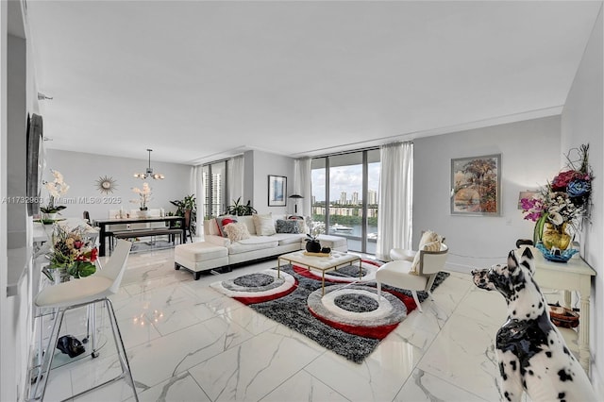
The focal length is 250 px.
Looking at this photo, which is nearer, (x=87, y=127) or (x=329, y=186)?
(x=87, y=127)

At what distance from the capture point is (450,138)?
4.60m

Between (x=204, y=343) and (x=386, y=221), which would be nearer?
(x=204, y=343)

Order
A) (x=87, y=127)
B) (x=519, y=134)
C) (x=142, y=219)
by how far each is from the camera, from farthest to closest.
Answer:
(x=142, y=219) → (x=87, y=127) → (x=519, y=134)

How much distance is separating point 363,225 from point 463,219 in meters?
2.12

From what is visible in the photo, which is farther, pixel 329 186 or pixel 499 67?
pixel 329 186

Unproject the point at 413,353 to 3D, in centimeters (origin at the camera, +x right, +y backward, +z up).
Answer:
(97, -219, -132)

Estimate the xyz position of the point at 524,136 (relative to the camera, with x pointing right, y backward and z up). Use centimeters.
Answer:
(344, -392, 100)

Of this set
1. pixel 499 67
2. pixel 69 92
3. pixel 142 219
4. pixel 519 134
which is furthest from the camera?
pixel 142 219

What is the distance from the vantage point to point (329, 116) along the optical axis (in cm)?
387

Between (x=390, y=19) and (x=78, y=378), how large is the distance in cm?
346

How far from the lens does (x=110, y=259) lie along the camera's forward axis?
73.6 inches

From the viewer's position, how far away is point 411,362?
2064mm

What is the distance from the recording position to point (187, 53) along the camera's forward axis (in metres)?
2.27

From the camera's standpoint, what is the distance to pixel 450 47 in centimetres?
213

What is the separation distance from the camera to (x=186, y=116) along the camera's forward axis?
3.95 meters

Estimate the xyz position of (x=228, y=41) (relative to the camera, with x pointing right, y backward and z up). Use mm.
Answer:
(-608, -2104, 1322)

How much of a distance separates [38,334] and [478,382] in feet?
12.6

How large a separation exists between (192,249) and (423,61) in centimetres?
404

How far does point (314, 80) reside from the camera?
2.74 m

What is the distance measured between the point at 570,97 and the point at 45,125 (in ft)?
25.8

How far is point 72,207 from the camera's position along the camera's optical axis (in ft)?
23.7

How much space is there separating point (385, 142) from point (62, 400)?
5594 millimetres
